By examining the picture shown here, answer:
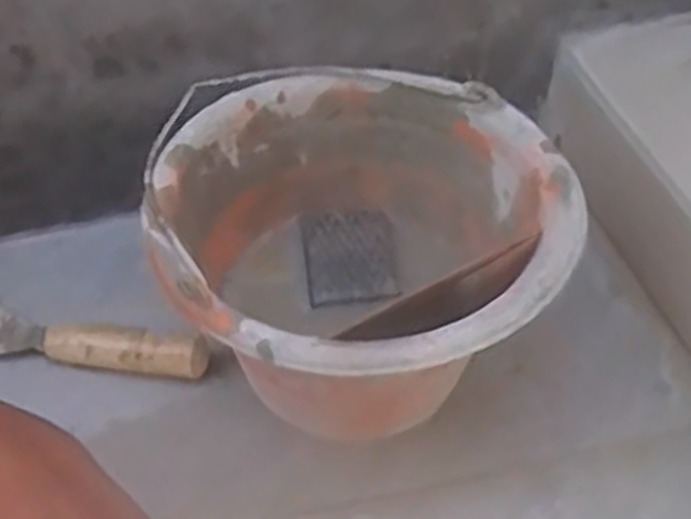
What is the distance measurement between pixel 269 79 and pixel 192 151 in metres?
0.083

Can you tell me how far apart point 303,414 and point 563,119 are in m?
0.378

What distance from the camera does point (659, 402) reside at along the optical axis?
0.648m

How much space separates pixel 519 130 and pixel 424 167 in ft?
0.261

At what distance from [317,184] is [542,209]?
0.577 feet

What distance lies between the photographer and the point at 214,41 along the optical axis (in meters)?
0.694

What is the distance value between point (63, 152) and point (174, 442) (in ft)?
0.835

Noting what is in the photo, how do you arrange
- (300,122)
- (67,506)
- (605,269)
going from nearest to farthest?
(67,506) < (300,122) < (605,269)

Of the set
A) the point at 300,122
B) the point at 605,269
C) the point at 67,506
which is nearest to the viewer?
the point at 67,506

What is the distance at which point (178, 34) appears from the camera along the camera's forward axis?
0.683 meters

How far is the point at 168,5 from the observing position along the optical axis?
667 mm

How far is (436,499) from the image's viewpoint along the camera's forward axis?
595mm

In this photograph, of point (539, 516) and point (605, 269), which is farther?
point (605, 269)

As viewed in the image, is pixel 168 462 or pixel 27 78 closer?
pixel 168 462

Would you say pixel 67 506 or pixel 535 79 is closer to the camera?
pixel 67 506

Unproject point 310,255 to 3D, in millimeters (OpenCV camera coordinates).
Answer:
(-26, -3, 657)

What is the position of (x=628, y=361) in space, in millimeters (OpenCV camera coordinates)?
(200, 74, 674)

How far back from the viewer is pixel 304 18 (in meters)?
0.701

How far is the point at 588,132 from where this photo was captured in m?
0.804

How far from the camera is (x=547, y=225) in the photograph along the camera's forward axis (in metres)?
0.546

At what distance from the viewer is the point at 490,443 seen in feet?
2.055

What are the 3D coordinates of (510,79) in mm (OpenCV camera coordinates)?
(135, -148, 788)

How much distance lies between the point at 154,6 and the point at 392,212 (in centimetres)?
22.9
